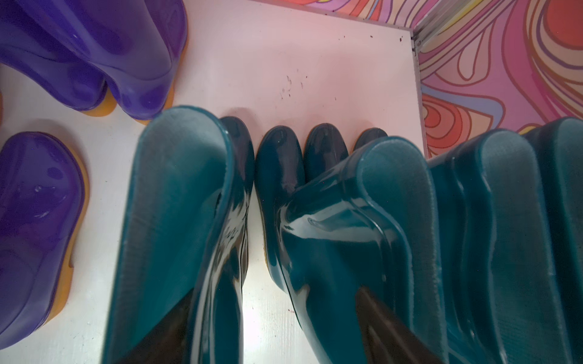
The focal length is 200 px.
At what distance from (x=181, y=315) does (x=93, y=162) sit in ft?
1.18

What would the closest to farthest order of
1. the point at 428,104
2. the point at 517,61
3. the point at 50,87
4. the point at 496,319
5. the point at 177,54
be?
the point at 496,319 → the point at 50,87 → the point at 177,54 → the point at 517,61 → the point at 428,104

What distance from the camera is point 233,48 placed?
1.282ft

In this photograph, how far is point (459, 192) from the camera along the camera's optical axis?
11.8 centimetres

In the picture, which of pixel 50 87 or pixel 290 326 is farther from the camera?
pixel 290 326

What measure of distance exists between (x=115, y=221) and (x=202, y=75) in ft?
0.88

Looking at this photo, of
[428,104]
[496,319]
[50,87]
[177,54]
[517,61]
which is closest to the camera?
[496,319]

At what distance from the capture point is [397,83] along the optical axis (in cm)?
46.1

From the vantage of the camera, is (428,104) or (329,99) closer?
(329,99)

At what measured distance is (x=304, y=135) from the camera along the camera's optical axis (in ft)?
1.30

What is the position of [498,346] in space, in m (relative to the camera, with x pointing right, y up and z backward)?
(0.105, -0.074, -0.098)

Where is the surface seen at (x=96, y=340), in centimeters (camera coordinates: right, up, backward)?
(-26.1, -21.0, -28.8)

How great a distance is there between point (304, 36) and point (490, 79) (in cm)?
36.1

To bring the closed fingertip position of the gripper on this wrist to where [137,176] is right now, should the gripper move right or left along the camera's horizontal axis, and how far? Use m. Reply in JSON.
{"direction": "left", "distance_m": 0.057}

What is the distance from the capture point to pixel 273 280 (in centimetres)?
33.4

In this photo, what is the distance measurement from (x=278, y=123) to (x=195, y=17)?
0.24 meters

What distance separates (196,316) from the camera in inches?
3.00

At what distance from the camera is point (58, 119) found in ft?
1.03

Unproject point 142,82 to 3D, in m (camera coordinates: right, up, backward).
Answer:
(-0.174, 0.116, -0.256)

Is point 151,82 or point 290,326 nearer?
point 151,82

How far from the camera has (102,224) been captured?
1.016 feet

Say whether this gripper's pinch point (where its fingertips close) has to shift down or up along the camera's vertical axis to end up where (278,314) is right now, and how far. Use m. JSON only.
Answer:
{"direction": "down", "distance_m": 0.156}

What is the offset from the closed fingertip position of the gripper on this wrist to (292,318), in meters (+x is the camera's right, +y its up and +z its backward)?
(0.019, -0.164, -0.248)

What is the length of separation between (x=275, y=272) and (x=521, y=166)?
28.0 cm

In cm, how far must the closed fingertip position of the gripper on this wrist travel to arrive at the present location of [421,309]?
6.9

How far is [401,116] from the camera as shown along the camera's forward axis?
450 millimetres

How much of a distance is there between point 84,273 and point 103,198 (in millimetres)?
103
